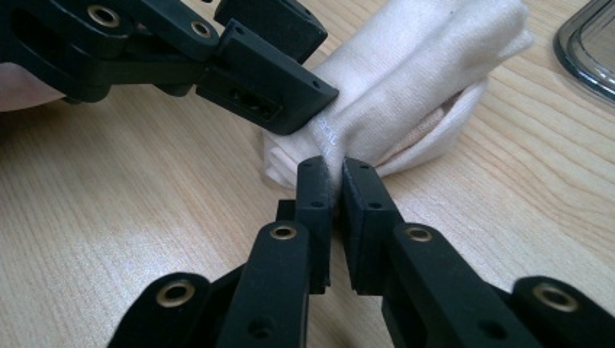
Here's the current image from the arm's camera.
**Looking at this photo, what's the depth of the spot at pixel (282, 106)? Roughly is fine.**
10cm.

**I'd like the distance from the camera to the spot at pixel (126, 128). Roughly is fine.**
13cm.

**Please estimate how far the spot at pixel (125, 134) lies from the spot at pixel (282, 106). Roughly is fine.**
8cm.

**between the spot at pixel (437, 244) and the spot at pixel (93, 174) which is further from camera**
The spot at pixel (93, 174).

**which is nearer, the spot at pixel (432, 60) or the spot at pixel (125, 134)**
The spot at pixel (432, 60).

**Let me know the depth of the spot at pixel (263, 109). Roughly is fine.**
10cm.

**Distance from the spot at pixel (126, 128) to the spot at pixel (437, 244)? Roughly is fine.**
13cm.

